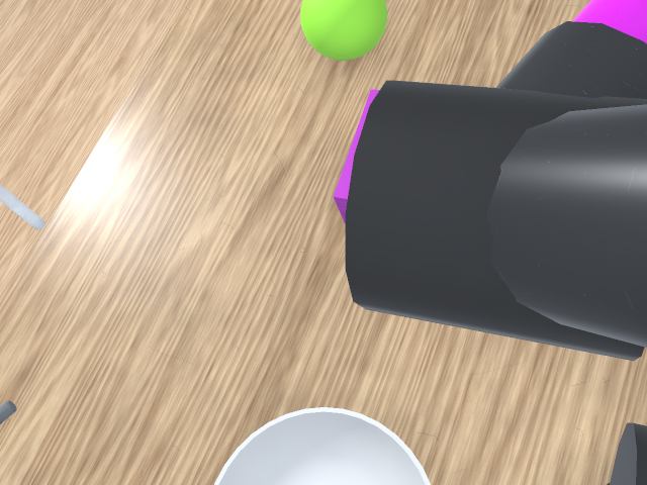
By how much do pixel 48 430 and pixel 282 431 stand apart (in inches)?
7.75

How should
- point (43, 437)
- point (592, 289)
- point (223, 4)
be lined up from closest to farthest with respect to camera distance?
1. point (592, 289)
2. point (43, 437)
3. point (223, 4)

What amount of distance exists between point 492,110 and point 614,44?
0.05 meters

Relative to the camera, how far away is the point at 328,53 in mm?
594

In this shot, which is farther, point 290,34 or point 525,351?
point 290,34

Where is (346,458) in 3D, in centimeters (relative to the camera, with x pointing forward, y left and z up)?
(45.3, -1.5, -14.2)

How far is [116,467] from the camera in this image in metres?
0.50

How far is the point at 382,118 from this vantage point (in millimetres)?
258

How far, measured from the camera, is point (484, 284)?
246 millimetres

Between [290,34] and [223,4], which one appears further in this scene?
[223,4]

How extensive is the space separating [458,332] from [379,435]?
0.315 feet

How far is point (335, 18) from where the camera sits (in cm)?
56.7

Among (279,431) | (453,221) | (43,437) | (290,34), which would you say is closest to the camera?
(453,221)

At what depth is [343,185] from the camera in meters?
0.49

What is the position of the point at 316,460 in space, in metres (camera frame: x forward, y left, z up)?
(0.458, 0.004, -0.145)

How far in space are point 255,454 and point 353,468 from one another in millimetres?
65

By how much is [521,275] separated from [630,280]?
0.148 ft

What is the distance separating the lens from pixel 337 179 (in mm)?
566

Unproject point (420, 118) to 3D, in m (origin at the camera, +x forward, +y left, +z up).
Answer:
(0.254, -0.036, 0.046)

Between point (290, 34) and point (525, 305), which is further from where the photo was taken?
point (290, 34)

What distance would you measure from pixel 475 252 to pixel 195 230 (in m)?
0.37

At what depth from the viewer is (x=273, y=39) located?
658 millimetres

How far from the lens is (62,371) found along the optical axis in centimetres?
54.4
